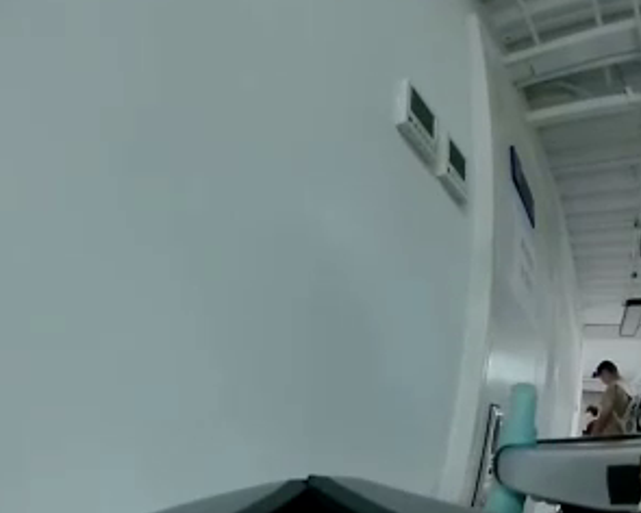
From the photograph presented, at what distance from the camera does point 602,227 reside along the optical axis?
6.883 feet

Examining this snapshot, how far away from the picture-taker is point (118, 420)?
5.84 inches

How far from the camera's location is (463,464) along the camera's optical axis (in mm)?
415

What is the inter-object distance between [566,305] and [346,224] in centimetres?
215.7

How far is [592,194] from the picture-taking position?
185.3 cm

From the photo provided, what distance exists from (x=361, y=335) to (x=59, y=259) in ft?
0.83

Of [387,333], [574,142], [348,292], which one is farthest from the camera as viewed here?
[574,142]

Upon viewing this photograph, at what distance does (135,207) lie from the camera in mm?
178

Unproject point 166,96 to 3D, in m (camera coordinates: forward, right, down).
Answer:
(0.200, -0.100, -0.109)

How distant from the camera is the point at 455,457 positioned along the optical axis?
0.42m

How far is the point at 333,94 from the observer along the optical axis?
32.5 cm

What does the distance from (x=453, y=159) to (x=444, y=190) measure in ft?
0.18

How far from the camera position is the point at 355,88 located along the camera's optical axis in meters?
0.35

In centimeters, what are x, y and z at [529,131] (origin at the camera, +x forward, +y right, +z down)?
(125.6, 87.1, -55.2)

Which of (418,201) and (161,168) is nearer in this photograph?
(161,168)

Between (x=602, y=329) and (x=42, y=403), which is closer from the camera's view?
(x=42, y=403)

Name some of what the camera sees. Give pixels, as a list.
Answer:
- person (613, 394)

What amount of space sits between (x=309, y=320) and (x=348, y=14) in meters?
0.38
